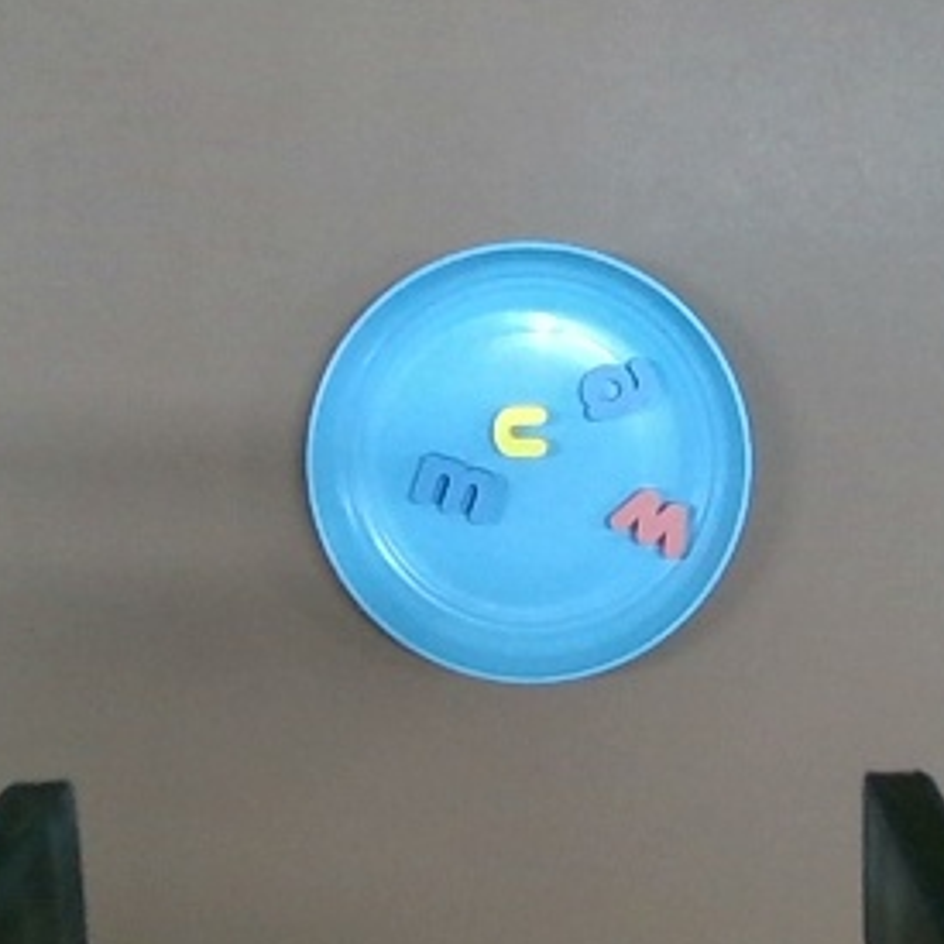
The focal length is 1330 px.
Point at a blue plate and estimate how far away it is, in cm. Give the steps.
Pixel: (530, 451)
Opposite edges: (307, 463), (750, 463)
Size in pixels = 750 - 307 = 443 px
Actual size ≈ 19.8 cm
Distance = focal length * actual size / size in pixels = 1330 * 19.8 / 443 = 59.4 cm
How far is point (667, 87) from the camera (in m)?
0.607
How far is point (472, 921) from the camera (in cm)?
62.4
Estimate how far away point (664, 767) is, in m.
0.618
